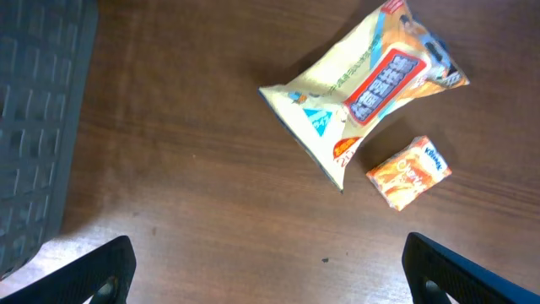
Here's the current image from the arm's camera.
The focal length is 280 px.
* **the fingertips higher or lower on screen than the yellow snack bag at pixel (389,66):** lower
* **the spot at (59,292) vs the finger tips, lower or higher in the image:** lower
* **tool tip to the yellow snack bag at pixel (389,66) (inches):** 10.0
